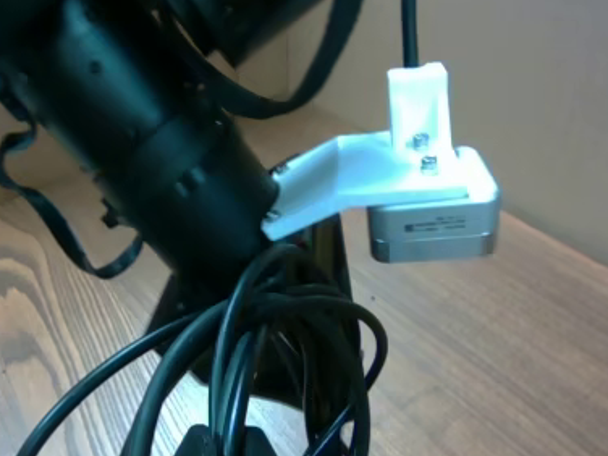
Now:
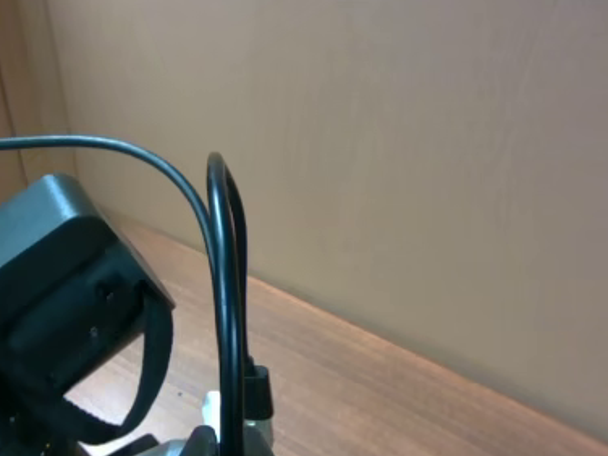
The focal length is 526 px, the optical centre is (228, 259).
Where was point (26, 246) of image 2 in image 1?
out of view
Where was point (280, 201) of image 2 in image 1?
[531, 98]
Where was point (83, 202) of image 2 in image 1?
moved
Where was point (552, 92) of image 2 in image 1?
out of view
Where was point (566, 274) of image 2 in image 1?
out of view
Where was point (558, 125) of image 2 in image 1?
out of view
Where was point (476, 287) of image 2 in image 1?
out of view
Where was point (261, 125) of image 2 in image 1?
out of view
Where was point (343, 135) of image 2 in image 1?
out of view
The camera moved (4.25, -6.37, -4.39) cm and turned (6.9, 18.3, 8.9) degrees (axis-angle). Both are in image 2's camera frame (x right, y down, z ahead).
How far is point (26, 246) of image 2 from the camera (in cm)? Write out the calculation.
Match in image 1: out of view, so can't triangulate
Estimated depth ≈ 17.2 cm
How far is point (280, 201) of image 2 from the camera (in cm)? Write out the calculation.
Match in image 1: (531, 98)
Lens distortion: small
Corrected for the turn = (531, 98) rotated by (-6.9, -18.3, -8.9) degrees = (312, 152)
Shift in y = 152 − 201 = -49 px
Pixels from centre = 152 − 259 = -107 px
Depth = (focal length × move down − pixels from centre × move ahead) / shift = (526 × (-6.37) − (-107) × (-4.39)) / (-49) = (-3350.62 − 469.73) / (-49) = -3820.35 / (-49) = 78.0 cm
